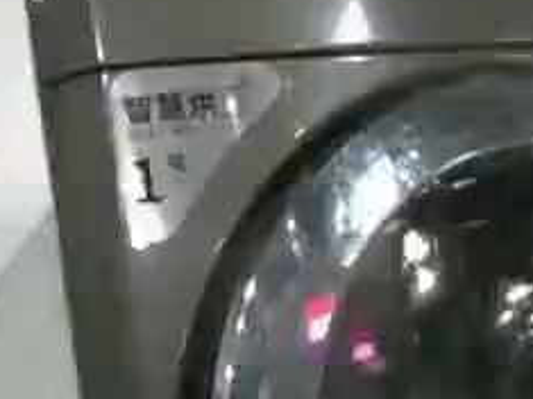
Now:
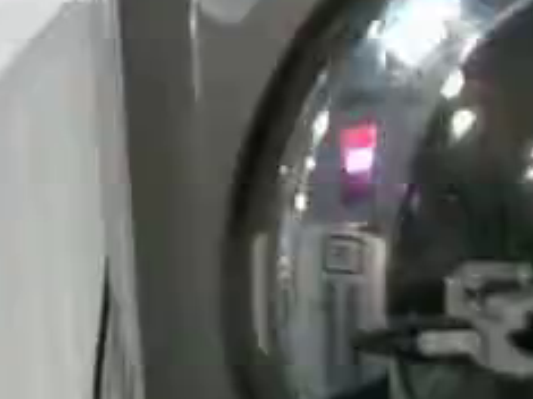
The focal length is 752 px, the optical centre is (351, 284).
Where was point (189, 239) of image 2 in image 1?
out of view
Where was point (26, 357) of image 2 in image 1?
out of view
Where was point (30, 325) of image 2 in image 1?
out of view
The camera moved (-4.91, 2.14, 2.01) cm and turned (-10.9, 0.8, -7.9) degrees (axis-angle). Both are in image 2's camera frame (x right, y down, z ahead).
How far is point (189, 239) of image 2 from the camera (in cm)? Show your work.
In image 1: out of view, so can't triangulate
Depth by eye ≈ 48.6 cm
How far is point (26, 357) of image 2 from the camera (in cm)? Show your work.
In image 1: out of view, so can't triangulate
Depth by eye ≈ 112.2 cm
